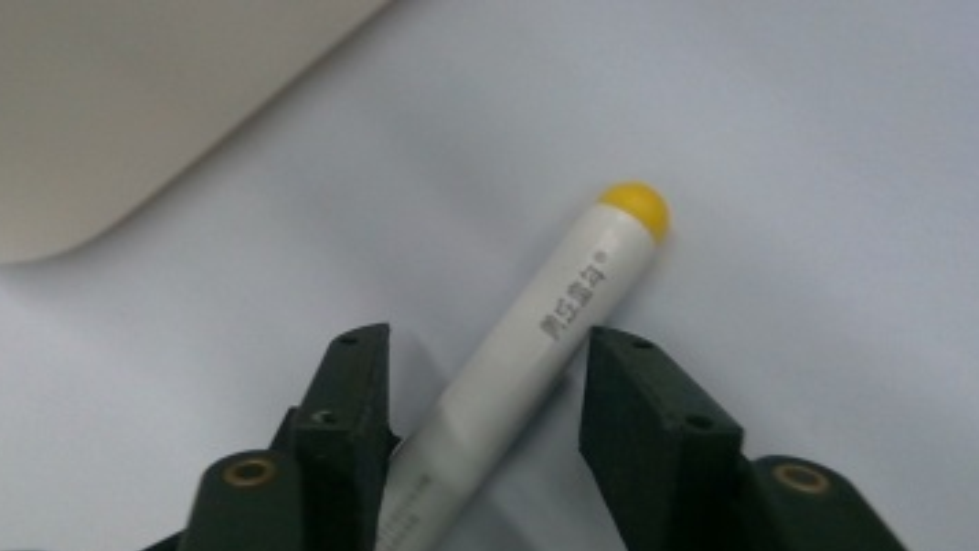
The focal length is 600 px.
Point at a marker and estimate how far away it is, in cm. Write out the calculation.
Pixel: (445, 461)
Endpoints: (441, 392), (508, 440)
Apparent size = √((508 − 441)² + (440 − 392)²) = 82 px
Real size ≈ 1.4 cm
Distance from the camera = focal length × real size ÷ apparent size = 600 × 1.4 ÷ 82 = 10.2 cm
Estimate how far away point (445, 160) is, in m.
0.13
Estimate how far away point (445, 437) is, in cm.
10.2
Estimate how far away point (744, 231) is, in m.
0.12
